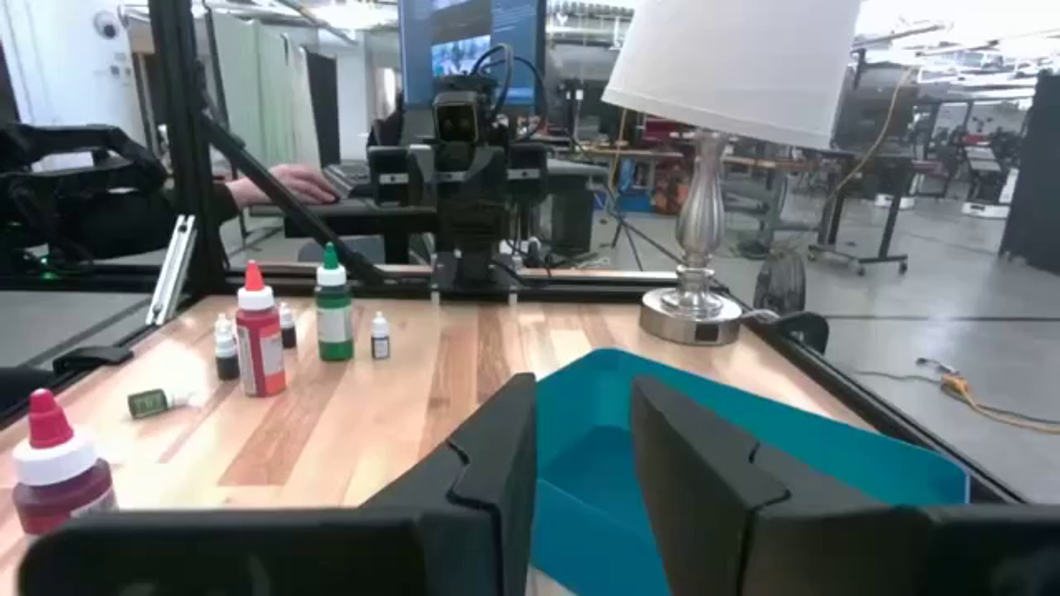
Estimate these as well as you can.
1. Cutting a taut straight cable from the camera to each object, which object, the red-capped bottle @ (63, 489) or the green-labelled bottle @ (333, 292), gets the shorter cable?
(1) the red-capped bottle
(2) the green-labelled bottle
1
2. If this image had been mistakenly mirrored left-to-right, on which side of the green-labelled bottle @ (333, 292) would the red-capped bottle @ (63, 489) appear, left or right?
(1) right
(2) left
1
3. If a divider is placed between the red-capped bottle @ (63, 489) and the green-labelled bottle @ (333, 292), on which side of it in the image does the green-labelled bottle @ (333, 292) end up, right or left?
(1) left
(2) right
2
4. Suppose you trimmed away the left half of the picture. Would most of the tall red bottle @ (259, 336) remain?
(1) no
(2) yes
1
